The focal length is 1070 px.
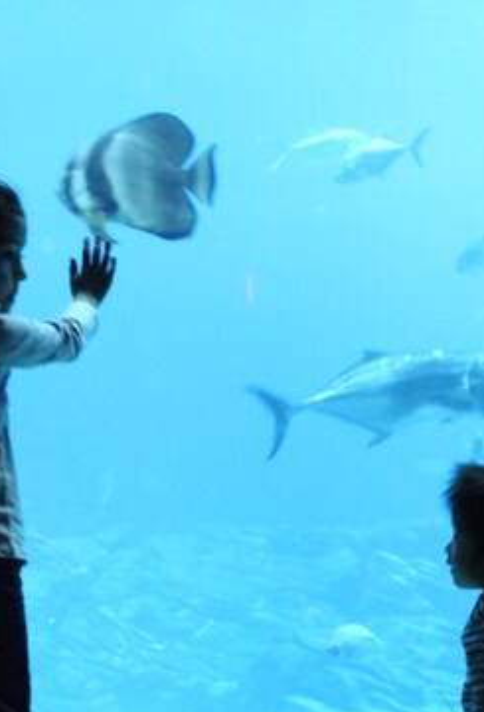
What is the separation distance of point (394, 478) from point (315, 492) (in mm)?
5215

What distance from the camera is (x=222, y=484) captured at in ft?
225

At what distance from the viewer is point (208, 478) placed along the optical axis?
6876cm

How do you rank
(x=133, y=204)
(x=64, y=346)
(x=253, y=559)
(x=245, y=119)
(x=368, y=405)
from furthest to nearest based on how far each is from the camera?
(x=245, y=119), (x=253, y=559), (x=368, y=405), (x=133, y=204), (x=64, y=346)

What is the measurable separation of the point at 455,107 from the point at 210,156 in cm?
5738

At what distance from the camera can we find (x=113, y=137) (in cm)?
306

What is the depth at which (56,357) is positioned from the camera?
2.03 m

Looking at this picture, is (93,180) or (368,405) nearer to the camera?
(93,180)

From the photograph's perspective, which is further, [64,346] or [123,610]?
[123,610]

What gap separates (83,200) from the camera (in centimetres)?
300

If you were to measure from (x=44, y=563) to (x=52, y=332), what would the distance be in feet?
97.3

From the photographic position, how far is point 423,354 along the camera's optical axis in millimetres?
8422

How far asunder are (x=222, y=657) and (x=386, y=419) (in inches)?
682

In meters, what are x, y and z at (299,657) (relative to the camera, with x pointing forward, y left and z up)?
(19.78, -1.07, -5.63)

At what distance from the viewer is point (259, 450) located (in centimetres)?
6919

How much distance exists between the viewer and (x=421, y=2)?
41605 millimetres

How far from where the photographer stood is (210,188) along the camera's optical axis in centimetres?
306

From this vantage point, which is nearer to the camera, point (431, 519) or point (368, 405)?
point (368, 405)

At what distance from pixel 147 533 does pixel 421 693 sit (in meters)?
18.0

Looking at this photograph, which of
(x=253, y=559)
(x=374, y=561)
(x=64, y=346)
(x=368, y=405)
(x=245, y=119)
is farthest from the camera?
(x=245, y=119)

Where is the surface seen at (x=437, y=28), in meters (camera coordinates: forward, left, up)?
(45.48, -8.19, 13.71)

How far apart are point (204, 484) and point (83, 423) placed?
8745 millimetres

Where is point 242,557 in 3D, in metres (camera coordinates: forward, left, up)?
(29.40, 0.00, -5.56)
